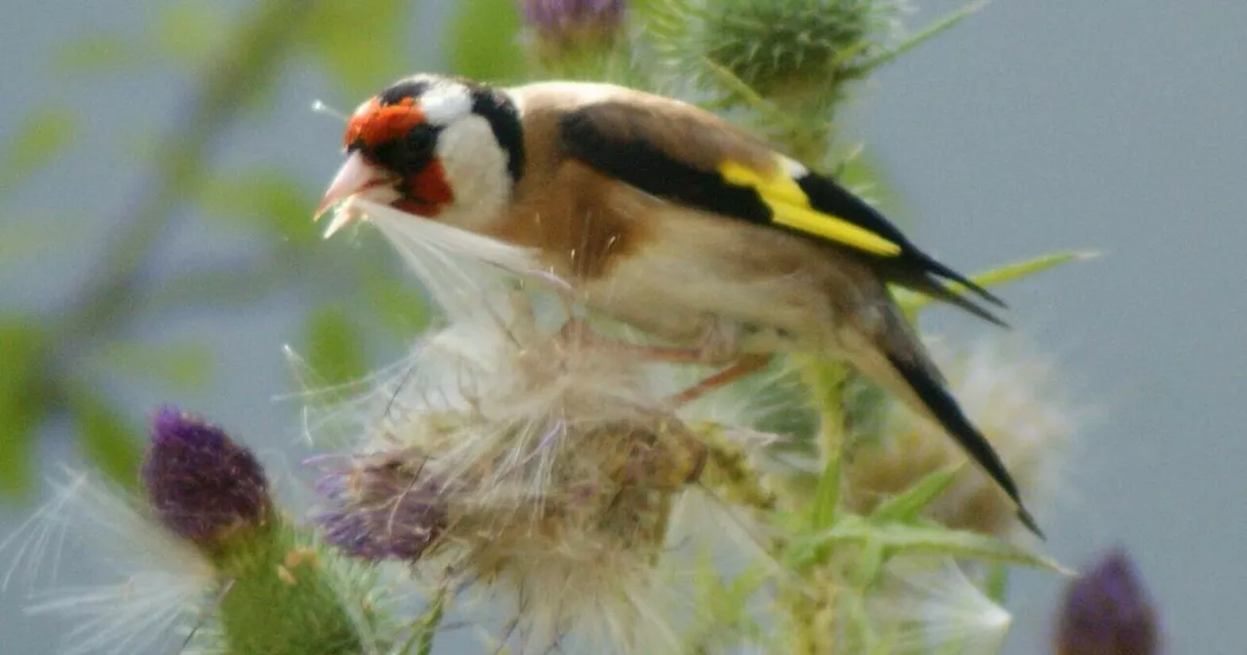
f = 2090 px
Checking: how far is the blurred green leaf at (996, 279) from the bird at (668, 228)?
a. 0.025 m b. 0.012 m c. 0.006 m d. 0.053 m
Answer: d. 0.053 m
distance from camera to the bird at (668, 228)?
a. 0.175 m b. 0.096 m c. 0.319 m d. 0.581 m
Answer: c. 0.319 m
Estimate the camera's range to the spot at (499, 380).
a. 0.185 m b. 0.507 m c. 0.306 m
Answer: c. 0.306 m
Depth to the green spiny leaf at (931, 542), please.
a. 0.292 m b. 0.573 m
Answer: a. 0.292 m
